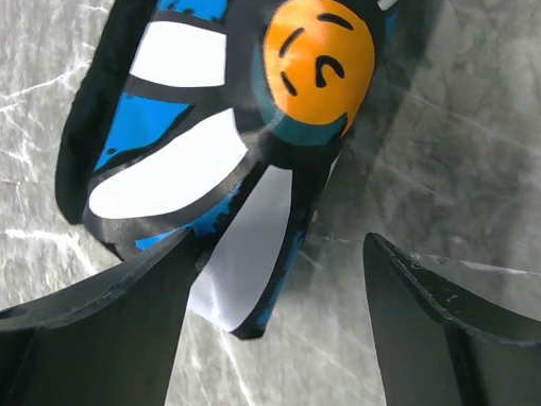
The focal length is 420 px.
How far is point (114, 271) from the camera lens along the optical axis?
0.347 feet

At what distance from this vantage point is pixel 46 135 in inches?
12.00

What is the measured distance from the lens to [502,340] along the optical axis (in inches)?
2.12

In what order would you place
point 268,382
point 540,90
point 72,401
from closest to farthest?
point 72,401, point 540,90, point 268,382

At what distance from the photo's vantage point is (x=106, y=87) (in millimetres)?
202

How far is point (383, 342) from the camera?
0.117m

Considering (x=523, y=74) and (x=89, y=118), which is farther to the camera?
(x=89, y=118)

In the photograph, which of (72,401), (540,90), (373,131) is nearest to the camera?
(72,401)

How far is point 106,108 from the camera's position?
20.4 cm

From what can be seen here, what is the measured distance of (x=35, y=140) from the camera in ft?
1.029

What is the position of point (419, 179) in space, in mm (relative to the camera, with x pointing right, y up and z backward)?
(57, 9, -157)

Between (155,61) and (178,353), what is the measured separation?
164 millimetres

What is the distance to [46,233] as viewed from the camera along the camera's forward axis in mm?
312

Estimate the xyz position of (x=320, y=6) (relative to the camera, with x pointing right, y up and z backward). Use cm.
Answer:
(1.4, 5.6, -11.6)

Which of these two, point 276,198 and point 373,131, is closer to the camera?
point 276,198

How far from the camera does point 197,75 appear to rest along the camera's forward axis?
0.450 ft

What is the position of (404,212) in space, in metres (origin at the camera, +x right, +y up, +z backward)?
(0.053, -0.004, -0.161)

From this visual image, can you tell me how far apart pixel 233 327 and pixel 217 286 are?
18 mm

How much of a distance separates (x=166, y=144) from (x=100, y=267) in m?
0.163

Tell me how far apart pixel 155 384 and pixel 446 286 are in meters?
0.079

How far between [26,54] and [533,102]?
13.16 inches
